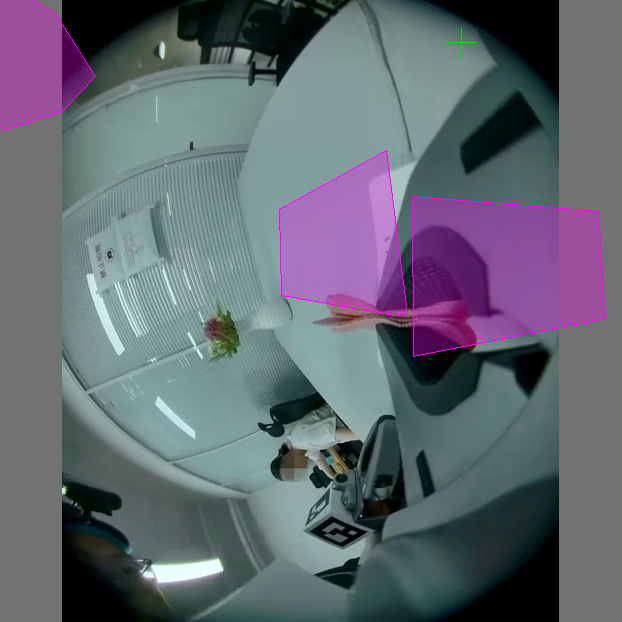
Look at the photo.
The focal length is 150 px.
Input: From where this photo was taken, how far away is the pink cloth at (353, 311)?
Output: 10.2 cm, roughly.
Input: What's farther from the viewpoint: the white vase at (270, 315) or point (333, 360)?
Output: The white vase at (270, 315) lies farther out.
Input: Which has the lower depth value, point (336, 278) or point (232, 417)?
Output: That would be point (336, 278).
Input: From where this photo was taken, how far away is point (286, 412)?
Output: The depth is 110.1 cm.
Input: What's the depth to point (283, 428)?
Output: 112.9 cm.
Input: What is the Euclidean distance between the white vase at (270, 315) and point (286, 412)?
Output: Around 102.4 cm.
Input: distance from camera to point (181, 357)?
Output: Estimated at 76.3 cm.
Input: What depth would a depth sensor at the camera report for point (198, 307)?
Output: Maybe 74.9 cm.
